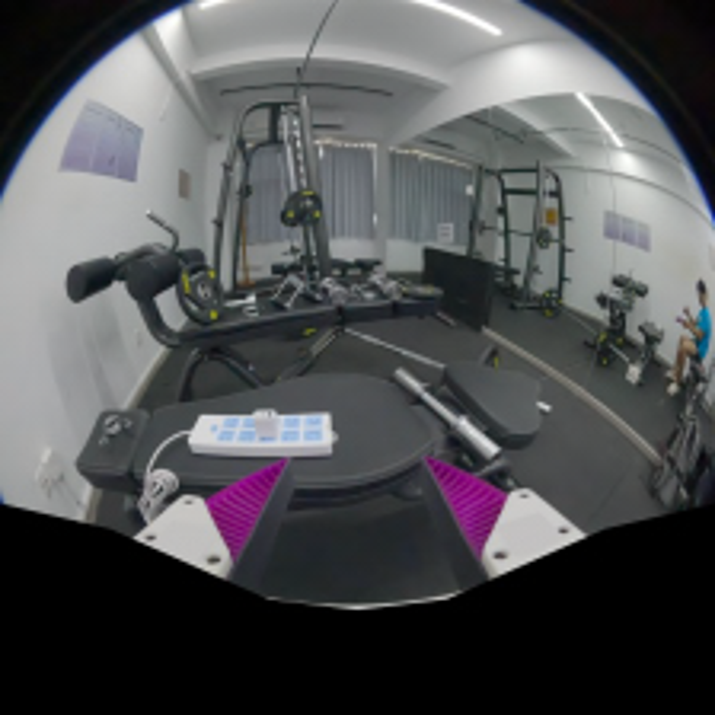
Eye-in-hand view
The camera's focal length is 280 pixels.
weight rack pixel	<308, 167>
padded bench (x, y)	<496, 403>
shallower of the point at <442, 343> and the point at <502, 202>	The point at <442, 343>
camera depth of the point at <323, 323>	1.11 m
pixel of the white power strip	<301, 438>
